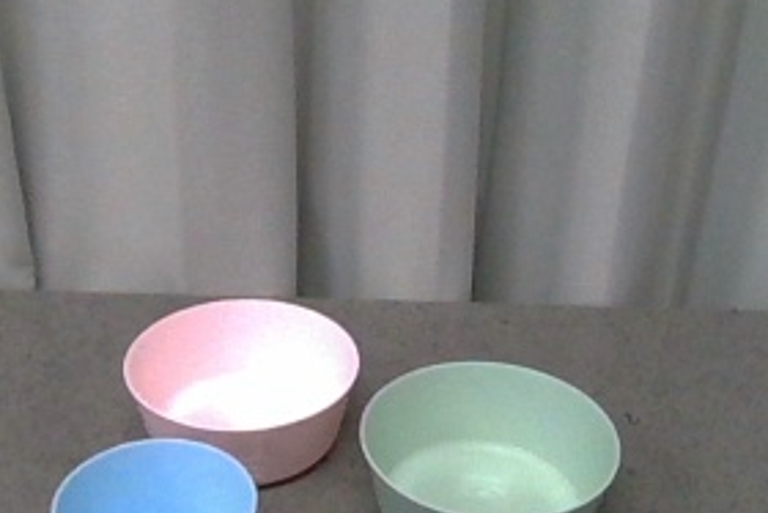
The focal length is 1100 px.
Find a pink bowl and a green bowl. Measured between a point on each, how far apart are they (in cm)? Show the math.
Pink bowl: pixel (248, 379), depth ≈ 60.9 cm
Green bowl: pixel (492, 456), depth ≈ 55.2 cm
Difference across the image ≈ 13.1 cm
Depth difference = 60.9 - 55.2 = 5.7 cm
Distance = √(difference across the image² + depth difference²) = √(13.1² + 5.7²) = 14.3 cm
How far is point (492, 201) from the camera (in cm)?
71.1
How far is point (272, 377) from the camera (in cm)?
60.8
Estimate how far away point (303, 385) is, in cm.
59.7
